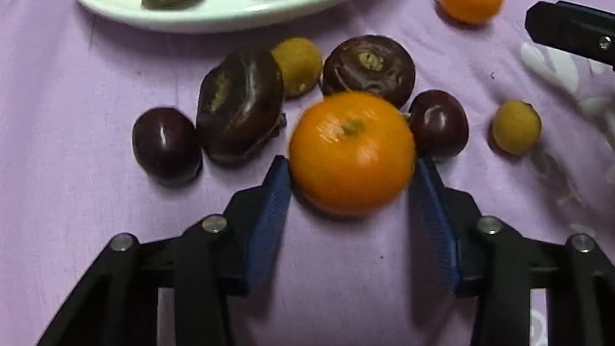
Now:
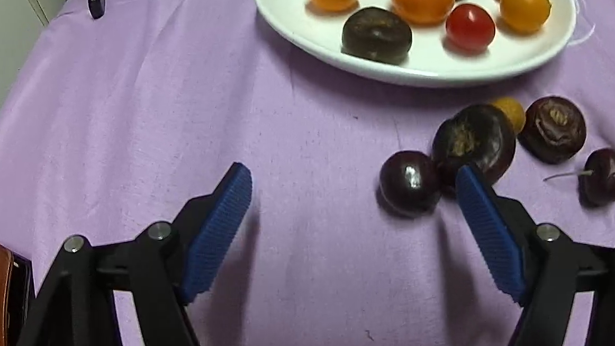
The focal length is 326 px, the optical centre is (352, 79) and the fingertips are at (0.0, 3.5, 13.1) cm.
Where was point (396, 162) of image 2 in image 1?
[146, 121]
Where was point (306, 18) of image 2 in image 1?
out of view
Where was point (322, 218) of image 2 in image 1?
[83, 187]
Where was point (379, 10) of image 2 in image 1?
out of view
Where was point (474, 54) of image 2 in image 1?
out of view
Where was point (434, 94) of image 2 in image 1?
[225, 41]
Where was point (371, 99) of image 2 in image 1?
[161, 53]
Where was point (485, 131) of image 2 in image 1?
[241, 80]
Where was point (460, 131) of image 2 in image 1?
[221, 81]
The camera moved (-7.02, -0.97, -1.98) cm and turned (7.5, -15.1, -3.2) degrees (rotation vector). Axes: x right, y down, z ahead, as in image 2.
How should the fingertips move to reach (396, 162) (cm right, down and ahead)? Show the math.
Match in image 1: (146, 121)
Lens distortion: too large to triangulate
Depth by eye ~ 13.8 cm
Right of the camera = (x - centre x) * depth / focal length = (396 - 352) * 13.8 / 326 = 1.9 cm
Down from the camera = (y - centre y) * depth / focal length = (162 - 79) * 13.8 / 326 = 3.5 cm
Offset = (right, down, depth) - fingertips = (1.9, 3.5, 13.8) - (0.0, 3.5, 13.1) = (1.9, 0.0, 0.7) cm
Between the fingers? maybe
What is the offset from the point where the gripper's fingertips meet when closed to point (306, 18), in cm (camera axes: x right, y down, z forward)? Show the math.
Match in image 1: out of view, so can't triangulate
Depth by eye ~ 23.2 cm
Right of the camera = (x - centre x) * depth / focal length = (306 - 352) * 23.2 / 326 = -3.3 cm
Down from the camera = (y - centre y) * depth / focal length = (18 - 79) * 23.2 / 326 = -4.3 cm
Offset = (right, down, depth) - fingertips = (-3.3, -4.3, 23.2) - (0.0, 3.5, 13.1) = (-3.3, -7.8, 10.1) cm
Between the fingers? no
